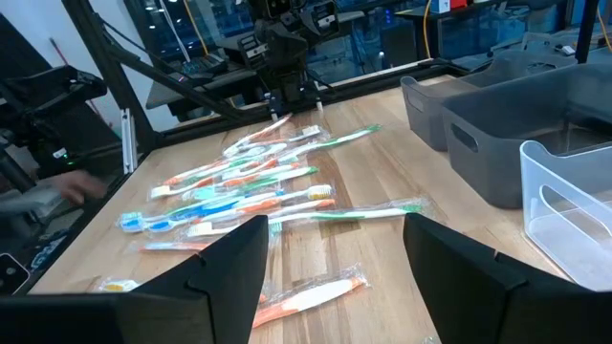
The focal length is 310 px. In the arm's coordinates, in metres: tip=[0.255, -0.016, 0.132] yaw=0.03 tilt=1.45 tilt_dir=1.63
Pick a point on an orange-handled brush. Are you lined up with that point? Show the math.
Orange-handled brush: pixel (306, 297)
Spot straight below the gripper: below the picture
Error right in the picture ≈ -0.048 m
Error up in the picture ≈ 0.095 m
Picture right, in the arm's axes = (cos(yaw), sin(yaw)) = (cos(0.03), sin(0.03)) = (1.000, 0.030)
Picture up, in the arm's axes = (-sin(yaw), cos(yaw)) = (-0.030, 1.000)
Move = error right × picture right + error up × picture up = -0.048 × (1.000, 0.030) + 0.095 × (-0.030, 1.000) = (-0.051, 0.094) m
Target = tip + move = (0.255, -0.016) + (-0.051, 0.094) = (0.204, 0.078) m
Length of the move = √((-0.051)² + 0.094²) = 0.107 m
Lined up (within 0.02 m)? 0.107 ≥ 0.02, so no
